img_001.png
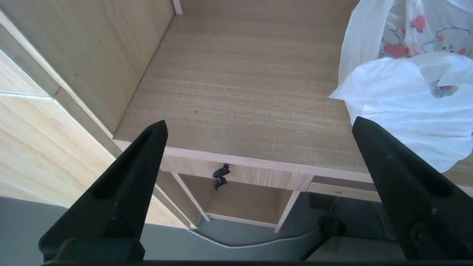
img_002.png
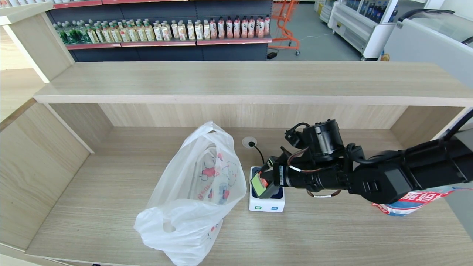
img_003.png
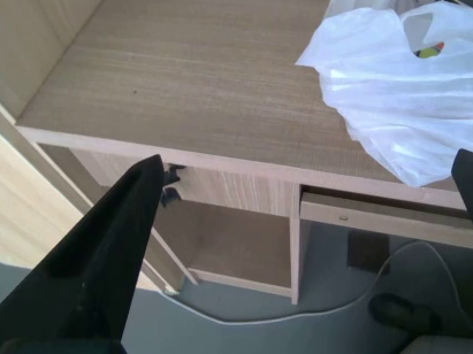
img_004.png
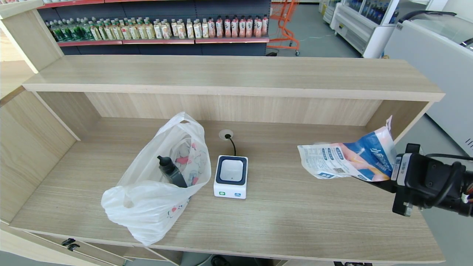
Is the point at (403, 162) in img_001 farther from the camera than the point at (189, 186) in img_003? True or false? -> false
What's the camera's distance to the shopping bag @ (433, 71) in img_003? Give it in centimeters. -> 27.2
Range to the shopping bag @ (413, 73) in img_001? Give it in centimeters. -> 24.8
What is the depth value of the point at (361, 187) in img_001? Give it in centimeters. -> 39.2
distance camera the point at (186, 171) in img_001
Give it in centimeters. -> 45.3
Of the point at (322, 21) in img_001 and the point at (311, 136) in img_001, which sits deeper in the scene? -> point at (322, 21) in img_001
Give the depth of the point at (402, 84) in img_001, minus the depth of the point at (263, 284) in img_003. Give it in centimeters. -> -61.1
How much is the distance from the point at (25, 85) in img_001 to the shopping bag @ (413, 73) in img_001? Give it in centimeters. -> 39.8
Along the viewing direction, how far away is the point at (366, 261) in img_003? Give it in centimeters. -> 95.8
